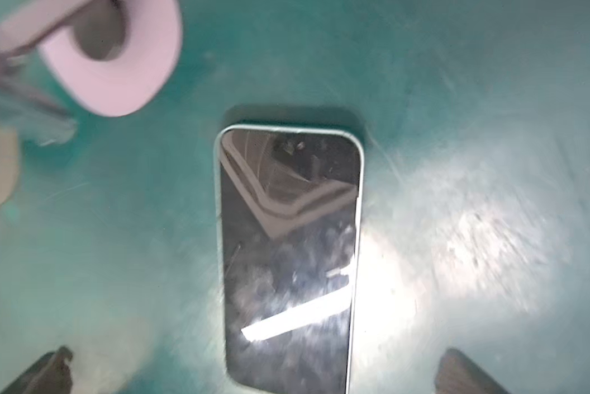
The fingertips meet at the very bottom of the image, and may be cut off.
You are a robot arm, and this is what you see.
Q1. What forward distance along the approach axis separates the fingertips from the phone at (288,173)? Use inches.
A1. about 4.1in

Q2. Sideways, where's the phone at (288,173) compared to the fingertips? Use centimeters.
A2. right 1.9cm

